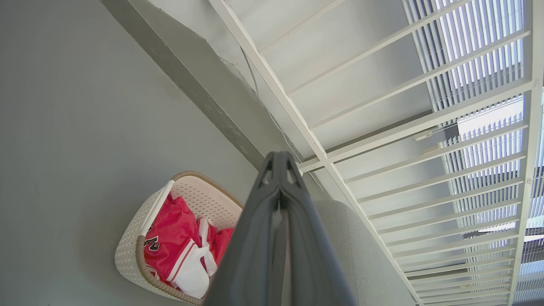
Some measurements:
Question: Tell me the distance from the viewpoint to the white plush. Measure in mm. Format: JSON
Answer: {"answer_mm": null}

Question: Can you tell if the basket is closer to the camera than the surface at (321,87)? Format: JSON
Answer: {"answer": true}

